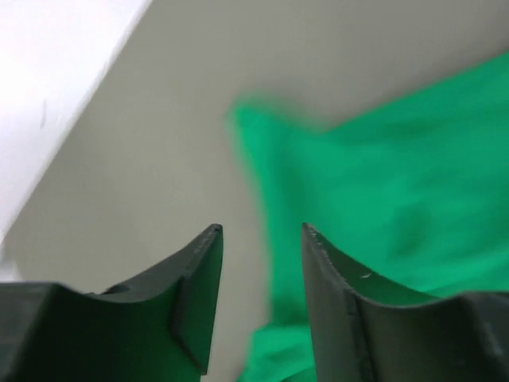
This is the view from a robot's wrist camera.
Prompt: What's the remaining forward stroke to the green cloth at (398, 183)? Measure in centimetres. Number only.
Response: 6.6

